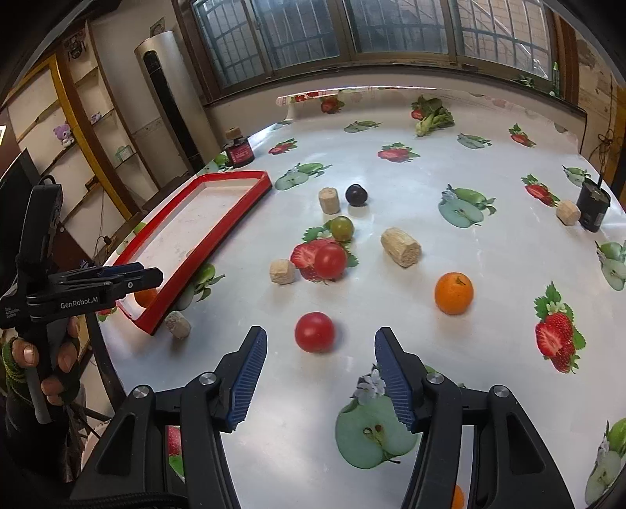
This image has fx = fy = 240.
Which of the red tomato at pixel (313,327) or the orange at pixel (453,289) would a right-to-left scan of the image pass over first?
the orange
Starting at the orange at pixel (453,289) in the picture, which direction, left or right, leads horizontally to the red tomato at pixel (313,327)?
left
